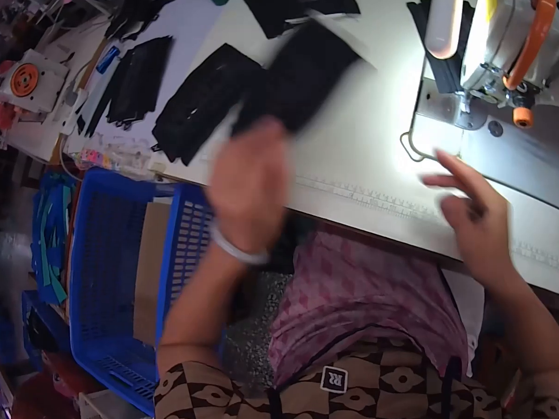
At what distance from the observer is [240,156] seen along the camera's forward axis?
0.251m

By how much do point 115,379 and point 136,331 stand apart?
0.792 ft

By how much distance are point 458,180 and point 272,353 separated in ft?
1.534

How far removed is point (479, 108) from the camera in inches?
11.90

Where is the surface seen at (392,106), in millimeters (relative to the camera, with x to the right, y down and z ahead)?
(143, -138, 336)

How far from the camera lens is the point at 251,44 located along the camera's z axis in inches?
16.47

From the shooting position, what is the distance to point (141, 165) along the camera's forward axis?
1.629 feet

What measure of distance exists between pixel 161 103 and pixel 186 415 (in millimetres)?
527

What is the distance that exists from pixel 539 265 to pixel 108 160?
0.791 meters

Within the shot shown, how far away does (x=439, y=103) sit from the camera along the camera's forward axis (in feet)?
1.056

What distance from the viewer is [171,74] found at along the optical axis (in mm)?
519

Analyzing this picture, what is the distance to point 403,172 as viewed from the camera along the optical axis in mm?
328

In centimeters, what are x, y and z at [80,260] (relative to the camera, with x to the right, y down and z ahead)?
(-61.2, 13.7, 70.3)

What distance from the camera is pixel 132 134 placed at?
0.515 meters

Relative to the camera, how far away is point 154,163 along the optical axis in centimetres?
44.8

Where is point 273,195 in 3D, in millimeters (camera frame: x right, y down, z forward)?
(-6, -13, 255)

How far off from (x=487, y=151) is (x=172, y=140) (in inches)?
18.03
